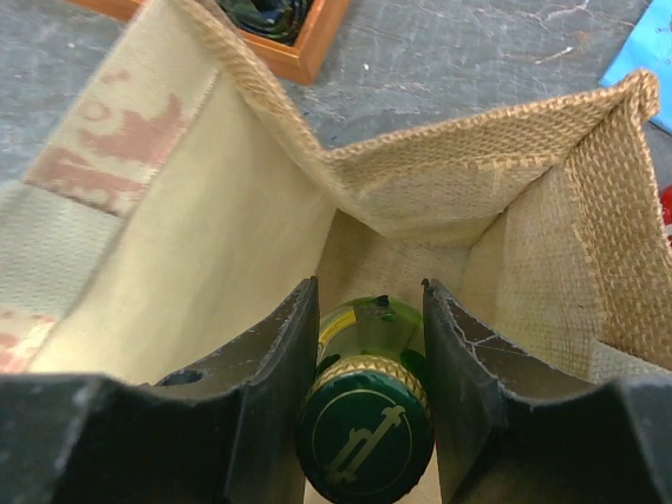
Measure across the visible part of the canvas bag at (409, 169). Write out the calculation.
Real size ≈ 15.8 cm
Edge pixels: (29, 170), (650, 169)
Size in the image = √((650 - 29)² + (170 - 169)²) = 621 px
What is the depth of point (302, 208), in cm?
27.0
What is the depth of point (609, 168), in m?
0.12
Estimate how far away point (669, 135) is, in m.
0.36
